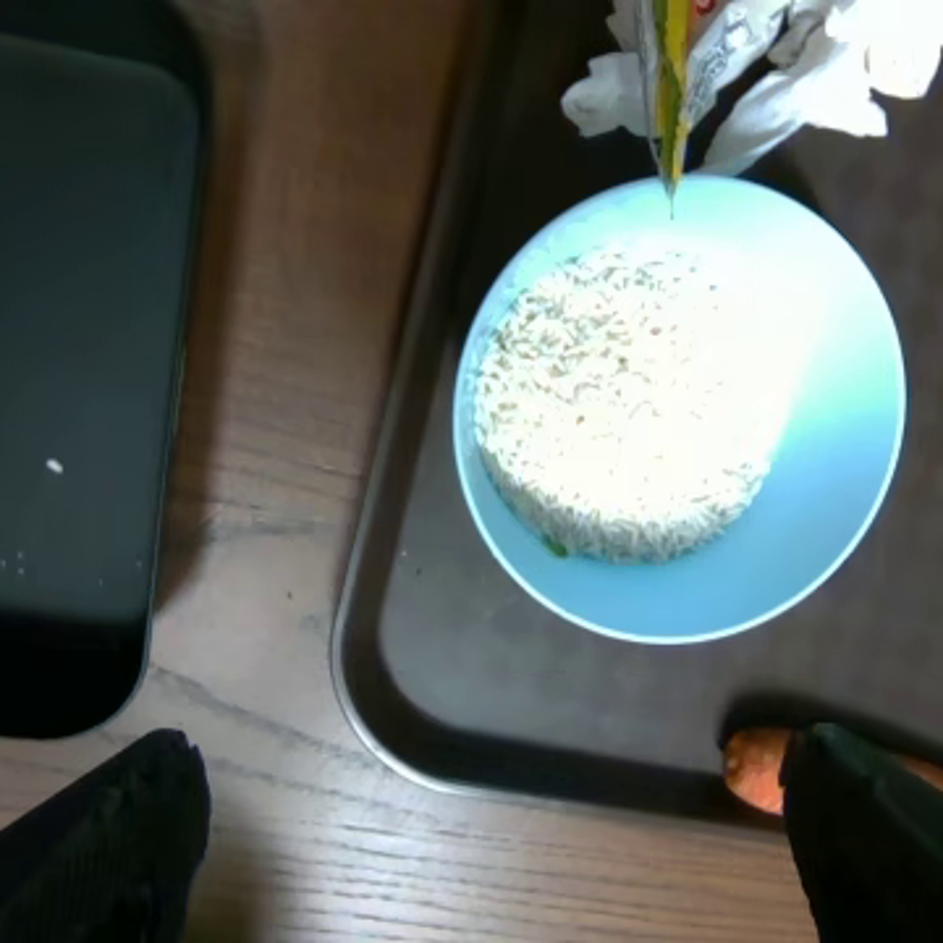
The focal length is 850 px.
1. What's the horizontal offset of the carrot at [758, 745] from the tool tip in this view (mm)? Digits only. Count right as positive.
+88
2. Tool tip moves 60 millimeters along its heading. Still short of the carrot at [758, 745] afterwards?
Yes
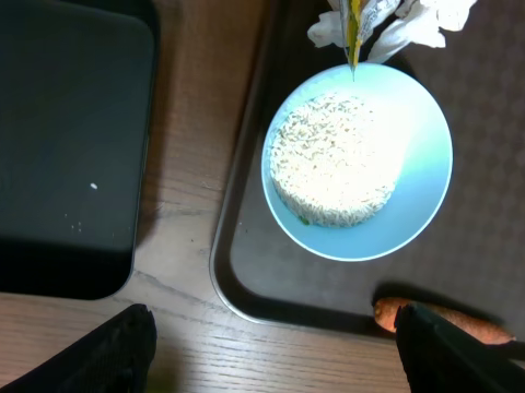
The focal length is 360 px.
3. What's the horizontal offset of the carrot from the tool tip in this view (mm)? Digits only. Count right as positive.
+172
4. Tool tip moves 300 millimeters along its heading. Still short of the carrot afterwards?
No
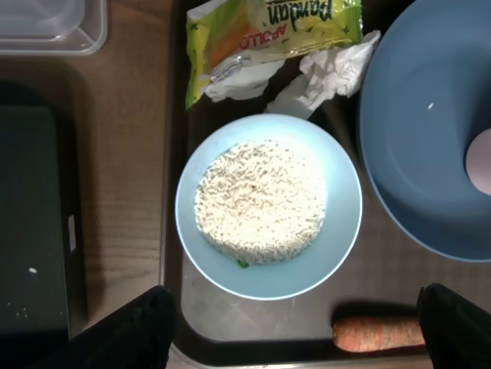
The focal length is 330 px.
5. What's the horizontal offset of the carrot at [364, 334] from the tool tip in this view (mm)? Digits only. Positive means right.
+55
6. Tool tip moves 200 millimeters along its heading. Still short of the carrot at [364, 334] afterwards?
No
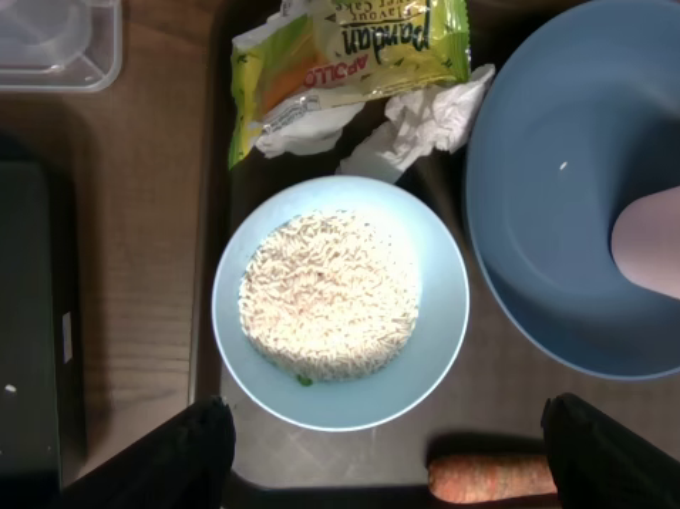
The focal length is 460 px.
7. What's the horizontal offset of the carrot at [471, 478] from the tool tip in this view (mm)? Digits only. Positive means right.
+50
8. Tool tip moves 200 millimeters along its heading. Still short of the carrot at [471, 478] afterwards?
No
